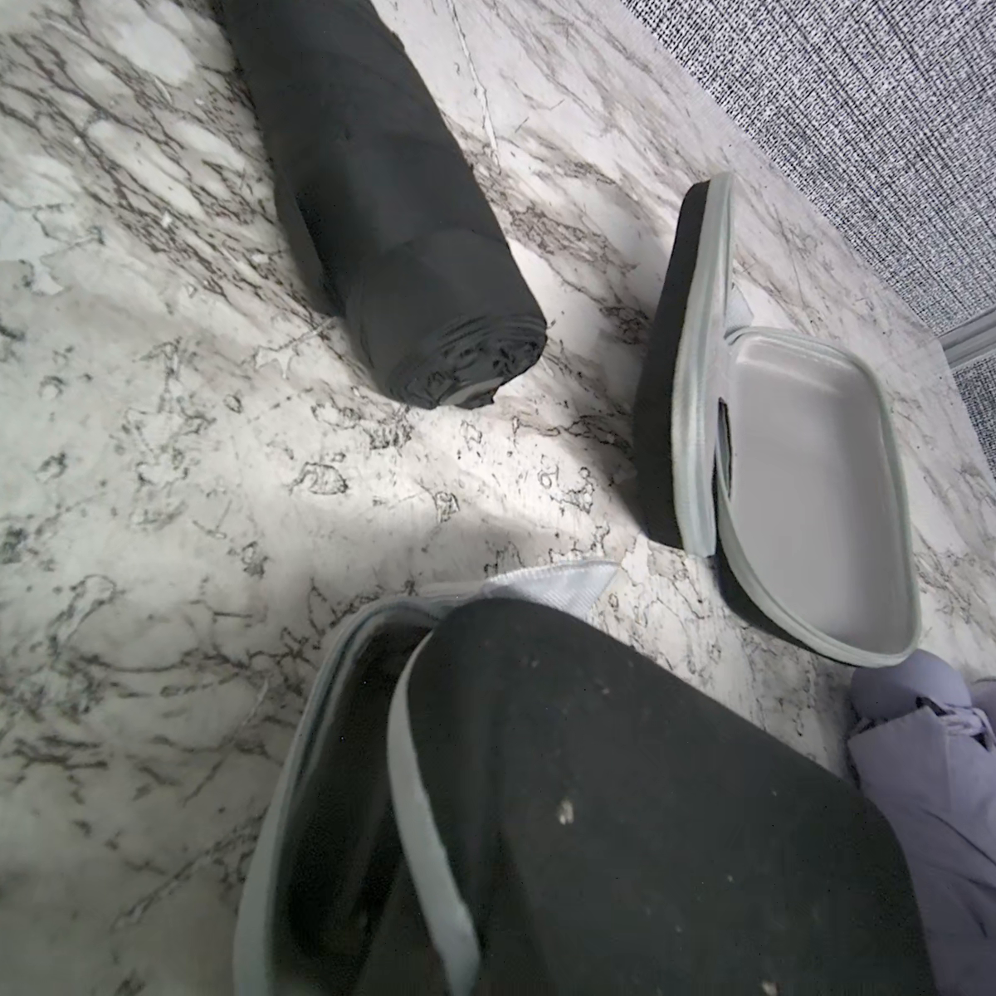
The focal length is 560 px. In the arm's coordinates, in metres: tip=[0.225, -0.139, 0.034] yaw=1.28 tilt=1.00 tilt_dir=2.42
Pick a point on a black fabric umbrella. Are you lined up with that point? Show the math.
Black fabric umbrella: at (400, 246)
Going straight down, the gripper lands at: (361, 810)
Gap right in the image ~ -0.010 m (as if seen from straight overhead; perspective puts the point's pixel right of the landing spot)
Gap up in the image ~ 0.120 m
Image right, in the arm's axes = (cos(yaw), sin(yaw)) = (cos(1.28), sin(1.28)) = (0.287, 0.958)
Image up, in the arm's axes = (-sin(yaw), cos(yaw)) = (-0.958, 0.287)
Move = gap right * image right + gap up * image up = -0.010 * (0.287, 0.958) + 0.120 * (-0.958, 0.287) = (-0.118, 0.025) m
Target = tip + move = (0.225, -0.139) + (-0.118, 0.025) = (0.107, -0.114) m
Distance to move = sqrt((-0.118)**2 + 0.025**2) = 0.121 m
Lined up (within 0.02 m)? 0.121 >= 0.02, so no
